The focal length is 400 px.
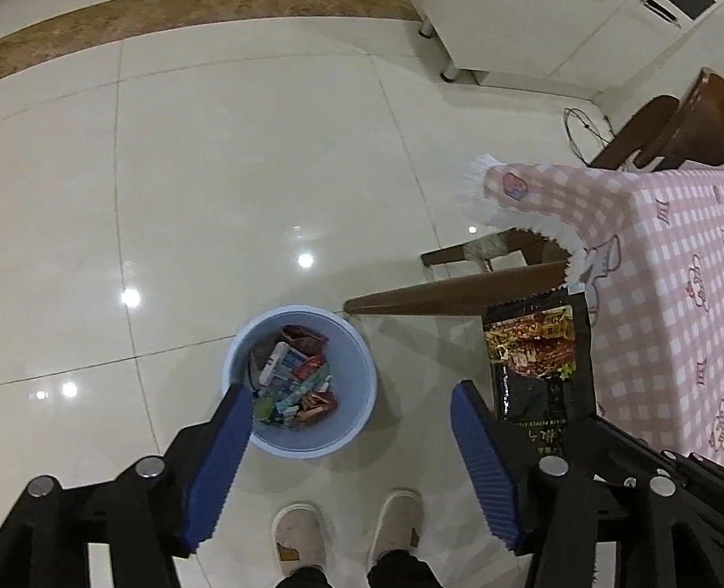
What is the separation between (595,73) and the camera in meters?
1.221

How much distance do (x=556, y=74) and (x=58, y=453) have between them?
1954 millimetres

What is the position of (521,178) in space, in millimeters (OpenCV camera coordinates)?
(154, -110, 351)

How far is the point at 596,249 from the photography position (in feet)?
0.988

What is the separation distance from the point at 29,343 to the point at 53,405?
158 millimetres

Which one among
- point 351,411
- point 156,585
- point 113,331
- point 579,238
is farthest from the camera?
point 113,331

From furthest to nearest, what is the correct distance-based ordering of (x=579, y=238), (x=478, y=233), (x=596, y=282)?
1. (x=478, y=233)
2. (x=579, y=238)
3. (x=596, y=282)

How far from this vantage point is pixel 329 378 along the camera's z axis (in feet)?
2.646

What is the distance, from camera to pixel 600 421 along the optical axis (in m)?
0.131

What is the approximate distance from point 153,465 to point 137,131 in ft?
3.435

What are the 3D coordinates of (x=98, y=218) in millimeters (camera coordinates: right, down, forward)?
(-623, -177, 783)

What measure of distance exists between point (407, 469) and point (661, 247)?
2.583 ft

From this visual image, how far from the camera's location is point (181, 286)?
81.4 centimetres

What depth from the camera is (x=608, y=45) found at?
103.4 cm

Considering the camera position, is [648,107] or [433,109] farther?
[433,109]

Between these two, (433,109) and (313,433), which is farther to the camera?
(433,109)

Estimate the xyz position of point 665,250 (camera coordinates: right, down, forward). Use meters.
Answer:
(0.246, -0.034, 0.251)

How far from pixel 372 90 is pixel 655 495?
1216 mm

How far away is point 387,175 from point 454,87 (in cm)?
48.6

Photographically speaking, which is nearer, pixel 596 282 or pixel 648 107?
pixel 596 282

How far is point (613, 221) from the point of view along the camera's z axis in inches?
10.75

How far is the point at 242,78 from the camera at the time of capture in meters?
0.969

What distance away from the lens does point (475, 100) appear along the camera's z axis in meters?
1.209
